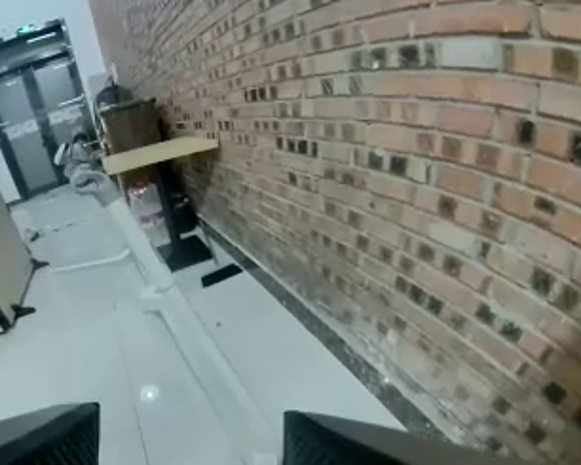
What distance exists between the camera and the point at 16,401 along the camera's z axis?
691mm

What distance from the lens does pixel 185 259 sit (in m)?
1.69

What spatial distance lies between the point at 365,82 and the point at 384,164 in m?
0.20

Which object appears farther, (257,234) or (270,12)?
(257,234)

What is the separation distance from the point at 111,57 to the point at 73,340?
162.92 inches

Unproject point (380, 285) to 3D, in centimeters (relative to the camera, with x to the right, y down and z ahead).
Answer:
(26.2, 14.6, 84.2)

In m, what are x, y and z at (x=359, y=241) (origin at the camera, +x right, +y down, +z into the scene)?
(0.201, 0.025, 0.866)

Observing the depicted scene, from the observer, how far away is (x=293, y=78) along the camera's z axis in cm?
86.5

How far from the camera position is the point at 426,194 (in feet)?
2.15

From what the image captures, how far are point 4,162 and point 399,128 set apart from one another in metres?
6.14

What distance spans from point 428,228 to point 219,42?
3.505 ft

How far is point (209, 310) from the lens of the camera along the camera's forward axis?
1.31 meters

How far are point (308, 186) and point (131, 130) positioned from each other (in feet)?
5.16

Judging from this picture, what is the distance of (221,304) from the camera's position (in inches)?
53.44

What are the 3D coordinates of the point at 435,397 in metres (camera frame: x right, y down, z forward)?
(0.430, 0.432, 0.733)

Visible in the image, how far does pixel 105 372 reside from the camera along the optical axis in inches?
36.00

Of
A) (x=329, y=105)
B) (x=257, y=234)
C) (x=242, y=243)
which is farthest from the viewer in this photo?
(x=242, y=243)

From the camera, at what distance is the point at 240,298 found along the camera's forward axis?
1396 mm

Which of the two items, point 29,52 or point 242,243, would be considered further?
point 29,52

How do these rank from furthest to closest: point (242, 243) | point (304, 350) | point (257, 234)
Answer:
point (242, 243)
point (257, 234)
point (304, 350)

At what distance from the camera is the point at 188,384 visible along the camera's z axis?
92.4 centimetres

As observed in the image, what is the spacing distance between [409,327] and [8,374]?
5.449ft

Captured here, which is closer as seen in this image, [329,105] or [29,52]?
[329,105]
